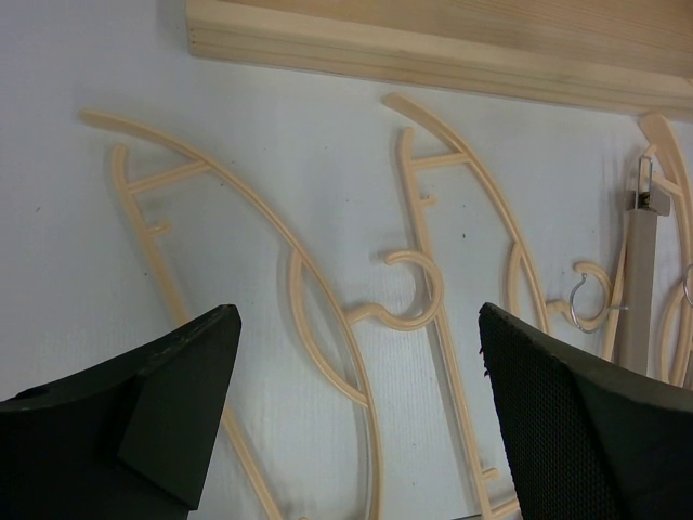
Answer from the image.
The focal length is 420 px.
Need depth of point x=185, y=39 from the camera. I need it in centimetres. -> 32.7 centimetres
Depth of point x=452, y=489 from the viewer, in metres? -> 0.357 metres
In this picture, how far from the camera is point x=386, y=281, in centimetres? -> 35.4 centimetres
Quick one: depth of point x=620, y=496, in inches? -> 2.7 inches
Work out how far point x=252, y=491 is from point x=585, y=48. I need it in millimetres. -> 510 millimetres
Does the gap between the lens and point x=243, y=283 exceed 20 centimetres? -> yep
